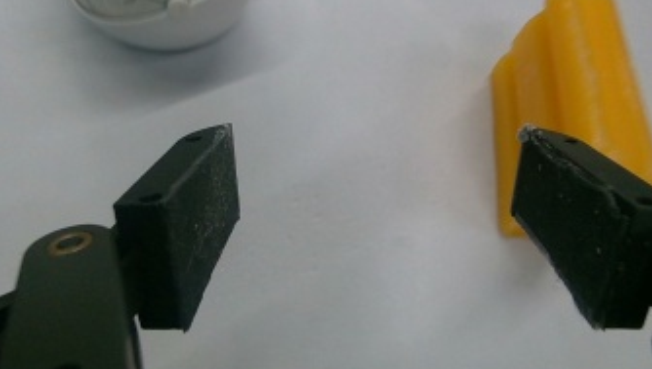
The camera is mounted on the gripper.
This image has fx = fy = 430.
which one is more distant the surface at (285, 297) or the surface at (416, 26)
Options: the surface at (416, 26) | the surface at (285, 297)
the surface at (416, 26)
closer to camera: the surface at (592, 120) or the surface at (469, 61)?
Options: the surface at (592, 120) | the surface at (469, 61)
the surface at (592, 120)
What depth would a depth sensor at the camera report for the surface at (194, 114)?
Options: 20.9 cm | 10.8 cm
20.9 cm
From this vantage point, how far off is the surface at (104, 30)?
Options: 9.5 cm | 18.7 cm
18.7 cm
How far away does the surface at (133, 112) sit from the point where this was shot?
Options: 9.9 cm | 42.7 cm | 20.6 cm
20.6 cm
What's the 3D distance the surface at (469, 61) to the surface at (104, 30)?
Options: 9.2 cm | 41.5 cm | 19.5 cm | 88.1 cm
19.5 cm
